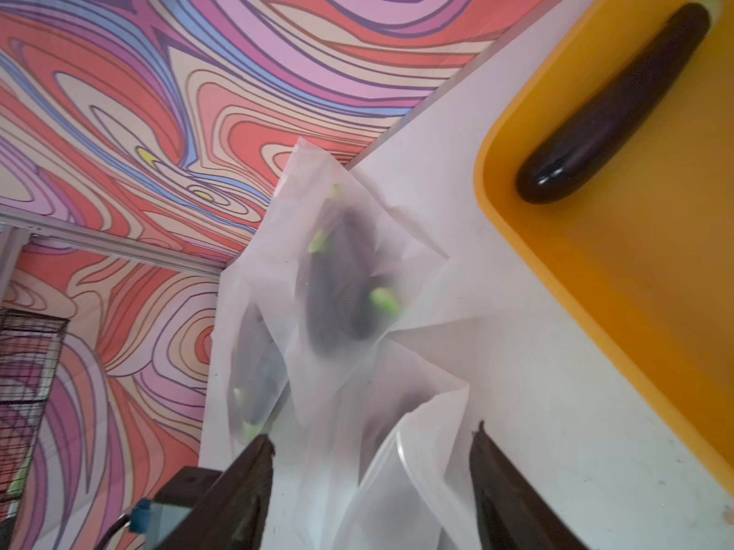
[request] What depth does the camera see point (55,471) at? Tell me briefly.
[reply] 0.562 meters, roughly.
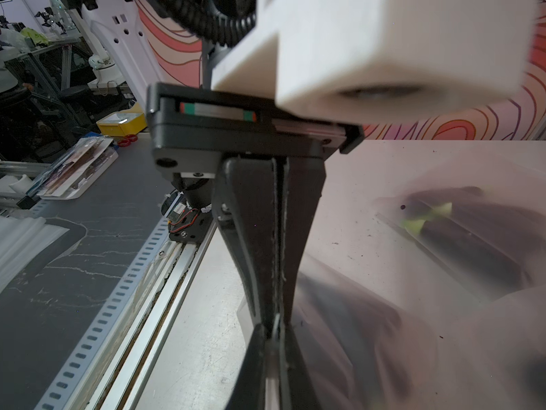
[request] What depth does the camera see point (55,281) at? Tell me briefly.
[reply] 0.425 meters, roughly.
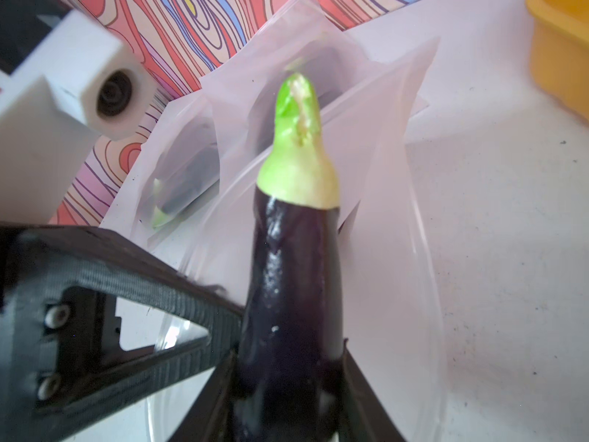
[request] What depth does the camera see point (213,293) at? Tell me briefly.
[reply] 0.108 meters, roughly.
